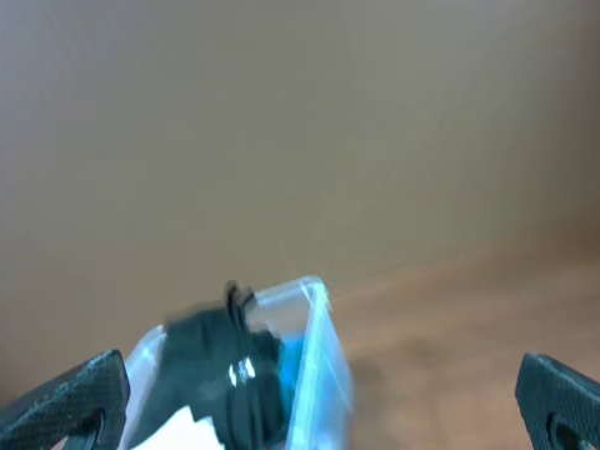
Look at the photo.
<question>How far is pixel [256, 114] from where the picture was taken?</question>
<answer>611 mm</answer>
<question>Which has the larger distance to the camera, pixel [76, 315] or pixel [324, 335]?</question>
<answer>pixel [76, 315]</answer>
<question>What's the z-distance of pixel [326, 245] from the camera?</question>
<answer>694 mm</answer>
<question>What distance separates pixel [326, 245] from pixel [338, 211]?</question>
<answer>66 mm</answer>
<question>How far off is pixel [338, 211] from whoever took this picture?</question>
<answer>664 mm</answer>
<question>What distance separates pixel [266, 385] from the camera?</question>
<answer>404 mm</answer>
